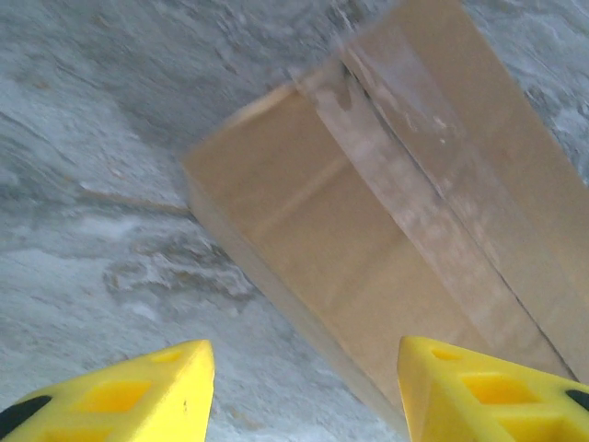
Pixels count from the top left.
**the point at (62, 179) further from lens than the point at (234, 219)
Return a boolean.**
True

**Give the depth of the point at (130, 64) relative to the camera. (Unit: centimetres) No need to be exact.**
Around 27 centimeters

**Please tell me the depth of the point at (296, 246) as seen from the camera. (Unit: centimetres) No need to be exact.**
Around 12 centimeters

**Which one is closer up, the point at (55, 237) or the point at (540, 330)?**
The point at (540, 330)

